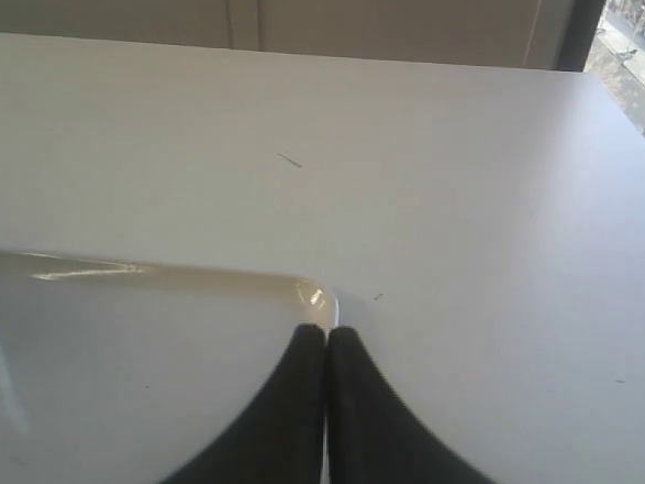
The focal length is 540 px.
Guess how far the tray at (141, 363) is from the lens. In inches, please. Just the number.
13
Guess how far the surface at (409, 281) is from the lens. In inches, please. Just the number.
15
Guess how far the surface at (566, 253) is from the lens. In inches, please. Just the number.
16
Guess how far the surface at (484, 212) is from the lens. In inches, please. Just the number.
17
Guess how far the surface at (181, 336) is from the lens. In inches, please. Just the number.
13
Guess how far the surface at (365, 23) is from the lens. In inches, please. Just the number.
30
